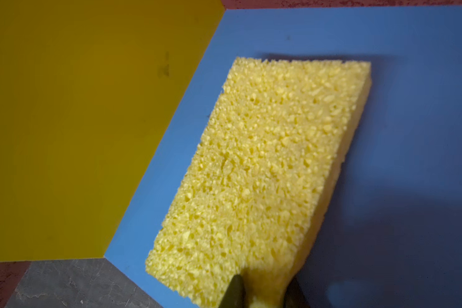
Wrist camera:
### tool tip to the yellow sponge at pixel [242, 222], distance please
Distance from the fingertips to the yellow sponge: 2.8 centimetres.

